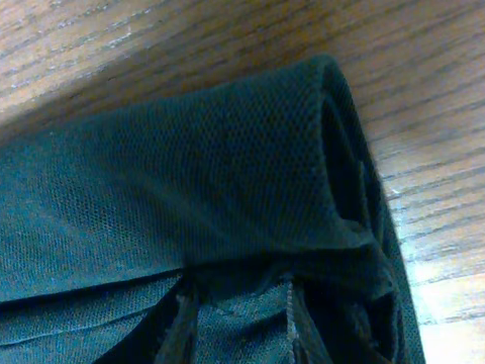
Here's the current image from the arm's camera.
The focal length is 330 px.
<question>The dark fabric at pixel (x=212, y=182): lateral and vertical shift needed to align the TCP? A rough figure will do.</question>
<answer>1 centimetre left, 4 centimetres up</answer>
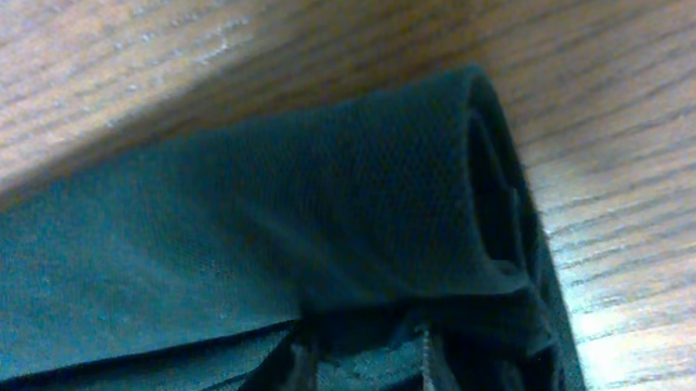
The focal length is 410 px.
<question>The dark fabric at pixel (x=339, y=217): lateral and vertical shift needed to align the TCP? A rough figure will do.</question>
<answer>1 centimetre left, 4 centimetres up</answer>
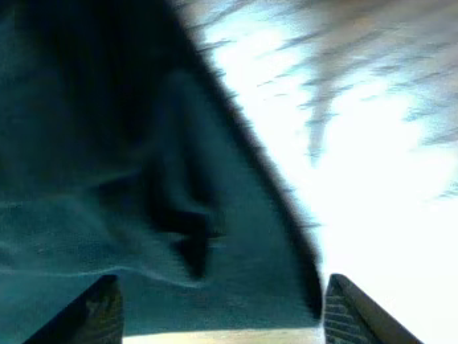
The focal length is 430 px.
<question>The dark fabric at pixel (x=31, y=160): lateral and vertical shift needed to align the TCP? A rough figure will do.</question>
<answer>4 centimetres left, 3 centimetres up</answer>
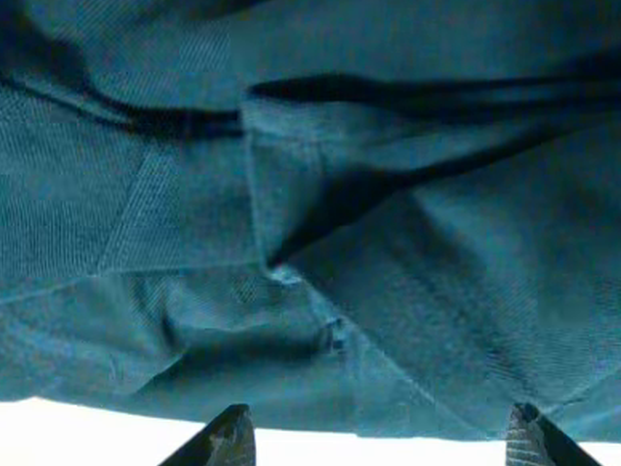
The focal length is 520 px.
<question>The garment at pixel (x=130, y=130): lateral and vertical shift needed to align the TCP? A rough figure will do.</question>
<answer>6 centimetres left, 5 centimetres up</answer>
